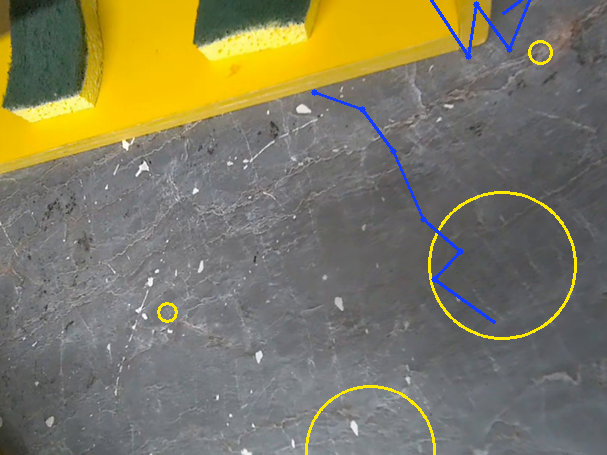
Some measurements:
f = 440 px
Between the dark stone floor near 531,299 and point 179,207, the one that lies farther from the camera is point 179,207.
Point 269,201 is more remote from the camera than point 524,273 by 4.7 cm.
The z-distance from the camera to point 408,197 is 22.7 cm.
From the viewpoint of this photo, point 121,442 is 24.0 cm away.
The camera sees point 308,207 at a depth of 24.2 cm.
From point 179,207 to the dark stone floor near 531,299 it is 19.2 cm.
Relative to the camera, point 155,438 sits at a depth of 23.4 cm.
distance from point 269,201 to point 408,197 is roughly 7.5 cm
